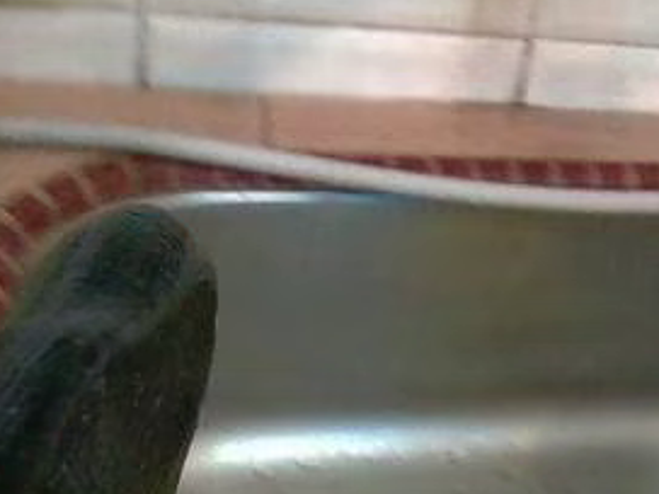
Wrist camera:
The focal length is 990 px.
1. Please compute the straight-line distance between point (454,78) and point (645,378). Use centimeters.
18.7 cm
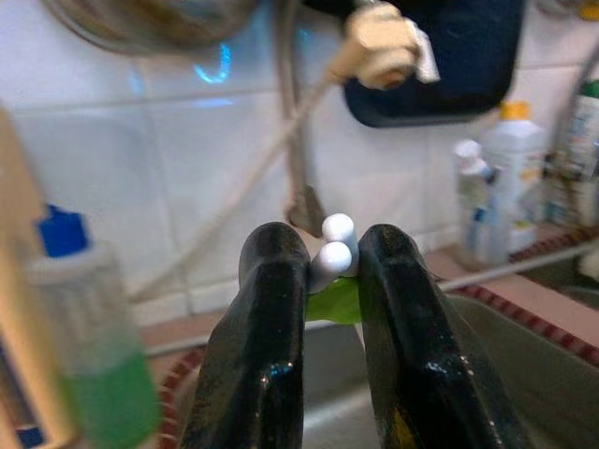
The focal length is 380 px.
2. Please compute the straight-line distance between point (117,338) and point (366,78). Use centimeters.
28.4 cm
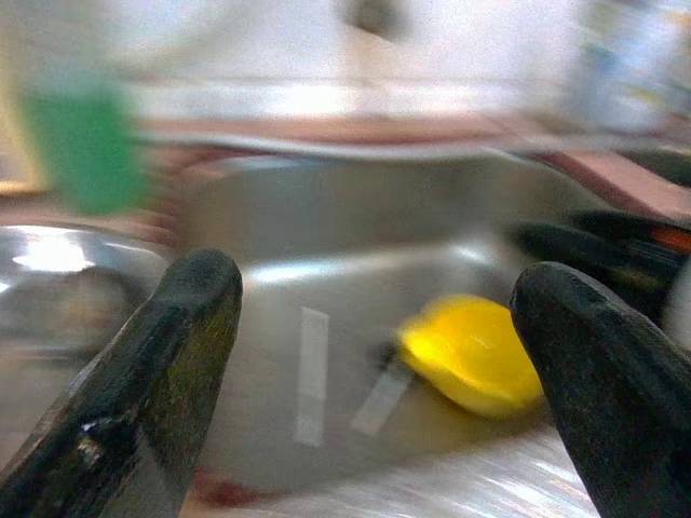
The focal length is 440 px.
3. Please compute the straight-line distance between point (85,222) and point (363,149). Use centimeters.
25.8 cm
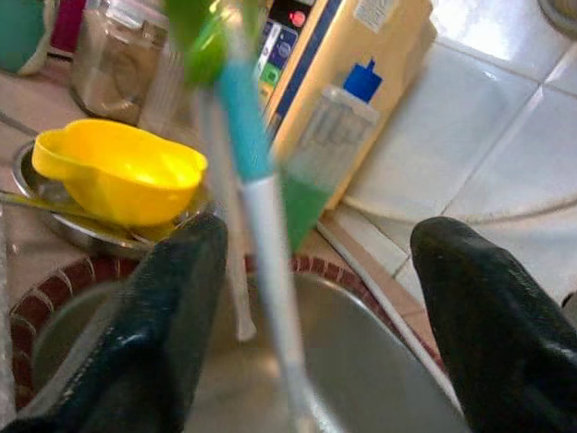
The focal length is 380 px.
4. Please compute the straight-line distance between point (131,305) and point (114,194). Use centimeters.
22.3 cm
